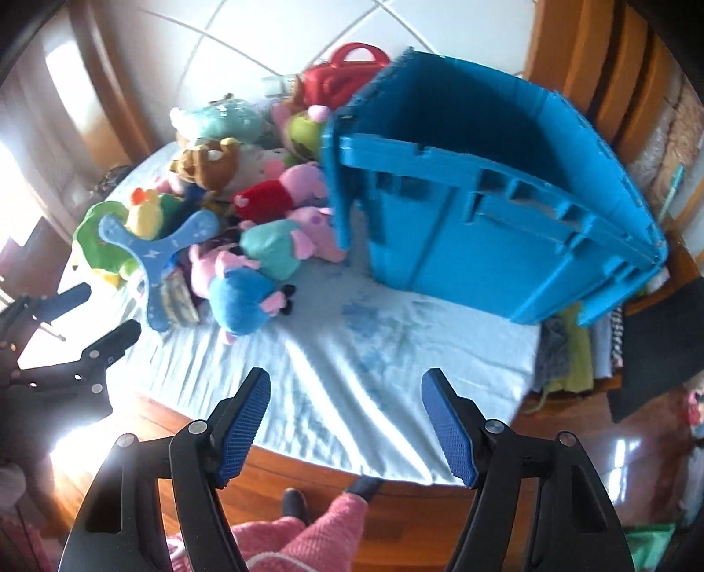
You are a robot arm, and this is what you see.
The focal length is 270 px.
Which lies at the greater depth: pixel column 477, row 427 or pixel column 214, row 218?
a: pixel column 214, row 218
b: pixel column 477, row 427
a: pixel column 214, row 218
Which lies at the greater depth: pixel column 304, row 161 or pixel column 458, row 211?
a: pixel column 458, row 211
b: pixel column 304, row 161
b: pixel column 304, row 161
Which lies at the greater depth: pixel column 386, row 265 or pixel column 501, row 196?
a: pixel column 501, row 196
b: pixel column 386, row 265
b: pixel column 386, row 265
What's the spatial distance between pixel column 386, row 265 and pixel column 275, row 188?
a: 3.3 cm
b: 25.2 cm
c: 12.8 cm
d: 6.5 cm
b: 25.2 cm
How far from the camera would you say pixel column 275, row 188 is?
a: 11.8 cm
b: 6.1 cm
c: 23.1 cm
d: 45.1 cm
d: 45.1 cm
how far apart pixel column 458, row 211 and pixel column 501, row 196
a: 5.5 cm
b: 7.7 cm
a: 5.5 cm
